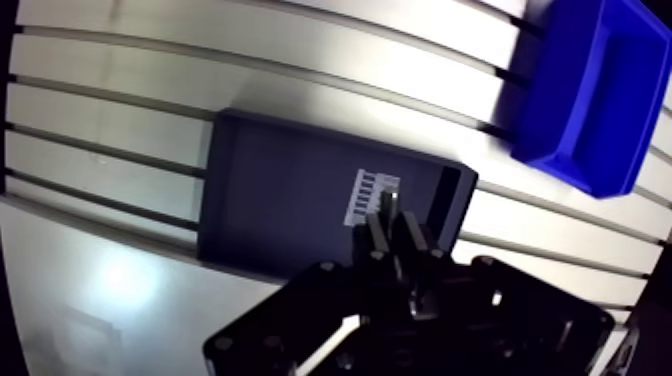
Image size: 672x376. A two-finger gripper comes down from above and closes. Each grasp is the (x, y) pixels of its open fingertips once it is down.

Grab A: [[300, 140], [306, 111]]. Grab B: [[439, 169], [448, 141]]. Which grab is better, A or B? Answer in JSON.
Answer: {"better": "A", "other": "off_balance"}

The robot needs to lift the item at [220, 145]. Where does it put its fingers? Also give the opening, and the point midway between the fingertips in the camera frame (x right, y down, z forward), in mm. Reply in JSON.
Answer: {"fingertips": [[347, 152], [355, 121]], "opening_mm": 25, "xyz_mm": [23, -43, 297]}

